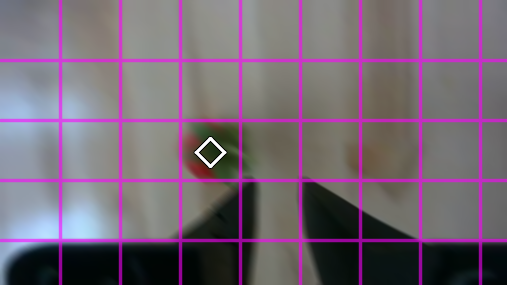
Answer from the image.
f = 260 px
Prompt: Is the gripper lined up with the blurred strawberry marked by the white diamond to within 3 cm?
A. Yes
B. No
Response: B. No

